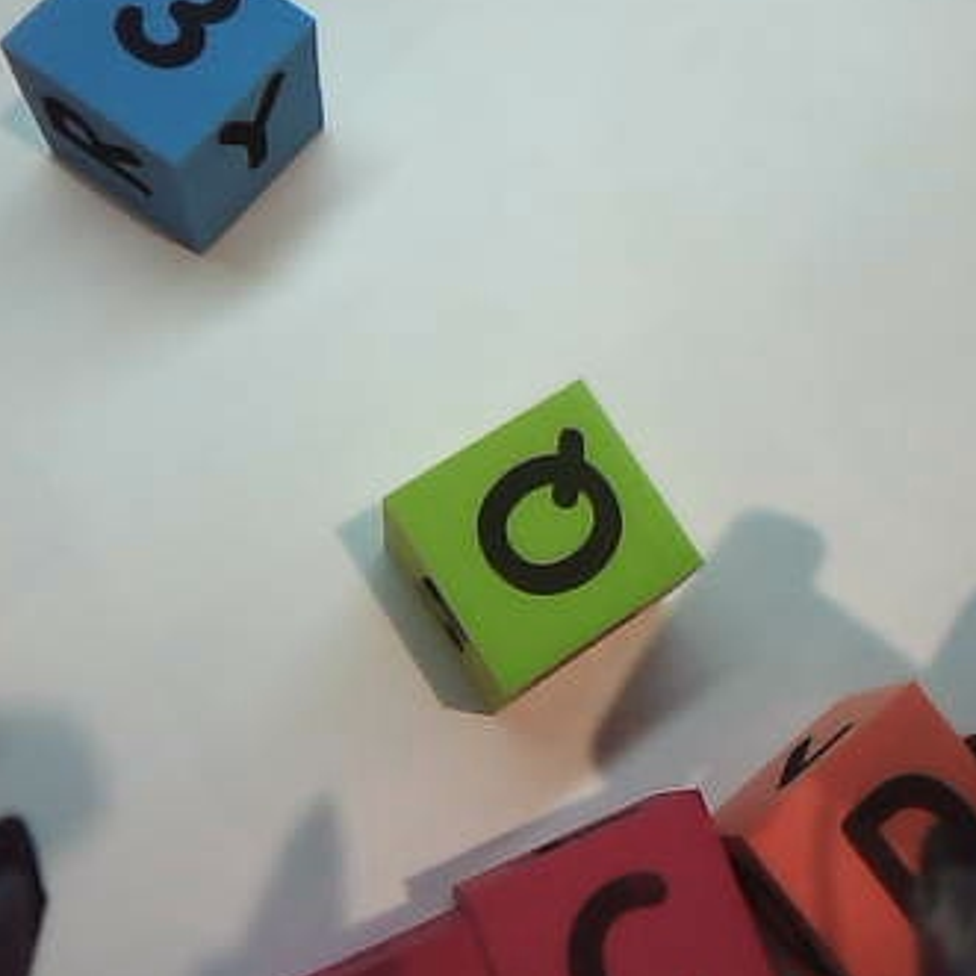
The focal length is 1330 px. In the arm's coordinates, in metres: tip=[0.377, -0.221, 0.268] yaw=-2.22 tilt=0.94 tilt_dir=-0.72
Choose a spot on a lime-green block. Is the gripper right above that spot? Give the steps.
Lime-green block: pixel (535, 538)
Where the gripper would land: (458, 920)
Gap right in the image ≈ 0.011 m
Gap up in the image ≈ 0.075 m
Image right, in the arm's axes = (cos(yaw), sin(yaw)) = (cos(-2.22), sin(-2.22)) = (-0.605, -0.797)
Image up, in the arm's axes = (-sin(yaw), cos(yaw)) = (0.797, -0.605)
Move = gap right × image right + gap up × image up = 0.011 × (-0.605, -0.797) + 0.075 × (0.797, -0.605) = (0.053, -0.054) m
Goal = tip + move = (0.377, -0.221) + (0.053, -0.054) = (0.430, -0.275) m
Length of the move = √(0.053² + (-0.054)²) = 0.076 m
Lined up (within 0.02 m)? 0.076 ≥ 0.02, so no
